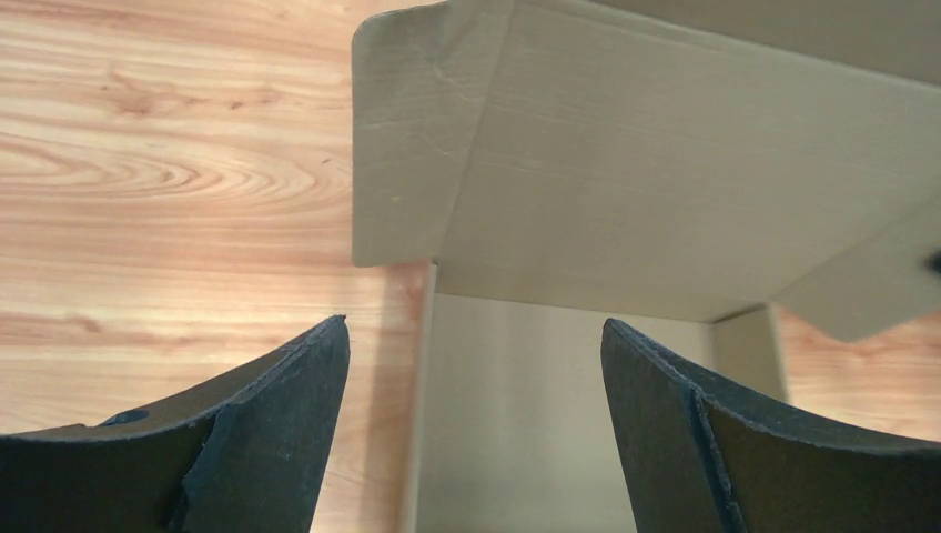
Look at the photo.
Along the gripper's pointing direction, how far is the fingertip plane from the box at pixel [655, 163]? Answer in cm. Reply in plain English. Looks like 10.7 cm.
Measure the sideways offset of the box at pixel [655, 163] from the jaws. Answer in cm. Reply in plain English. About 8.7 cm right.
